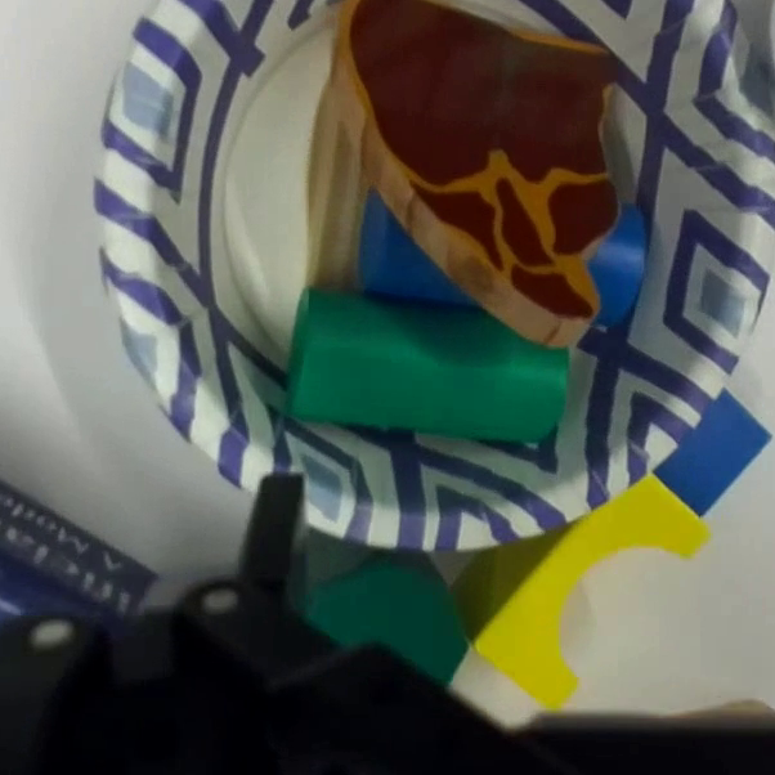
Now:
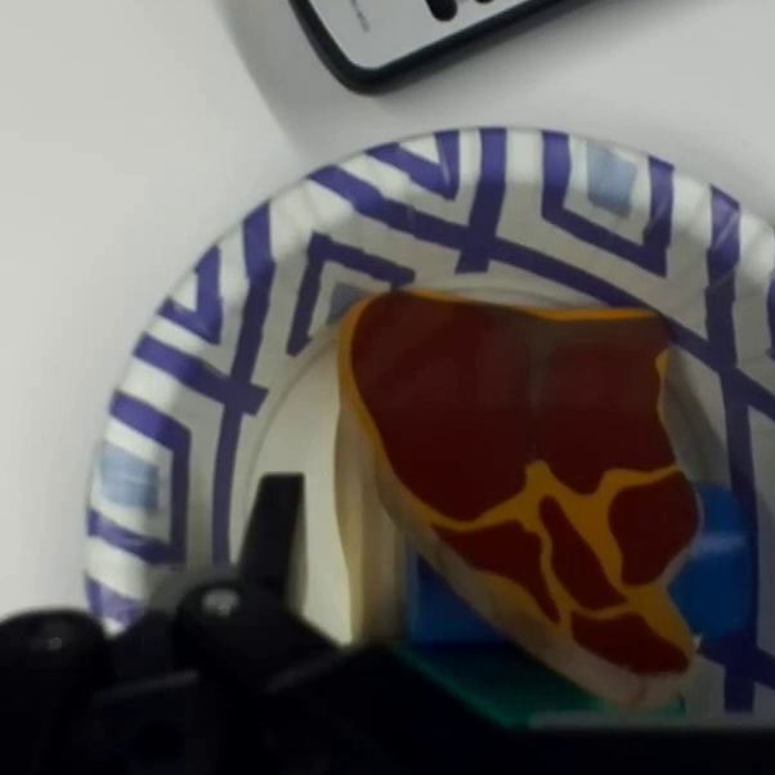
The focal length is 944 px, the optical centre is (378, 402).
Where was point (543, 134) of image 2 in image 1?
out of view
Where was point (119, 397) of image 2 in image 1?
[145, 23]
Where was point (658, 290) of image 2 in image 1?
[616, 30]
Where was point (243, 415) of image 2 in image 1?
[241, 73]
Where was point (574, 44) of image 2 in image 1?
out of view
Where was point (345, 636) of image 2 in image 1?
[297, 291]
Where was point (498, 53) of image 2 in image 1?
out of view
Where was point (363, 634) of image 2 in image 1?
[314, 289]
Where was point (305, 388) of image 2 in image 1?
[296, 60]
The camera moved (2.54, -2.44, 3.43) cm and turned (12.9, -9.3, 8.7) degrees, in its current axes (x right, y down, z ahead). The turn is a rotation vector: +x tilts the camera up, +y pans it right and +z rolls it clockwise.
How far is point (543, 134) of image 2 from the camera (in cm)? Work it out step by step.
In image 1: out of view, so can't triangulate
Estimated depth ≈ 17.8 cm
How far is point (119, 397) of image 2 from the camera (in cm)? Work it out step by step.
In image 1: (145, 23)
Lens distortion: small
With the camera's turn undone = (145, 23) rotated by (-12.9, 9.3, -8.7) degrees = (277, 284)
Shift in x = 277 - 119 = 158 px
Pixels from centre = 277 - 378 = -101 px
Depth = (focal length × move right - pixels from centre × move ahead) / shift = (944 × 2.54 - (-101) × 3.43) / 158 = (2397.76 - (-346.43)) / 158 = 2744.19 / 158 = 17.4 cm
